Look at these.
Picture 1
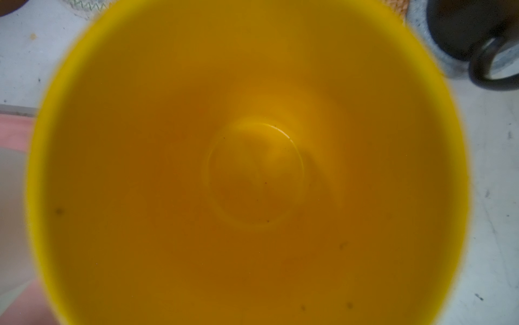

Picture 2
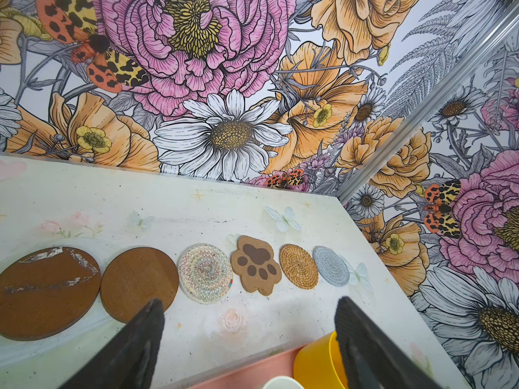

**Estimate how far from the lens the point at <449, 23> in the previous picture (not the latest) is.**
Approx. 5.8 inches

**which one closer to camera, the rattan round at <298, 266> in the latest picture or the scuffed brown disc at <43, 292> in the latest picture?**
The scuffed brown disc

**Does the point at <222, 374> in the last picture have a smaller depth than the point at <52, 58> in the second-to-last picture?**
No

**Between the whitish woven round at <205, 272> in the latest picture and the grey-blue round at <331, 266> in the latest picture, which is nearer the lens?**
The whitish woven round

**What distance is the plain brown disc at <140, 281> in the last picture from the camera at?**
Approx. 13.0 inches

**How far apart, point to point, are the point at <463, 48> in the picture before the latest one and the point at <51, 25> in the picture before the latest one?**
Approx. 14.3 inches

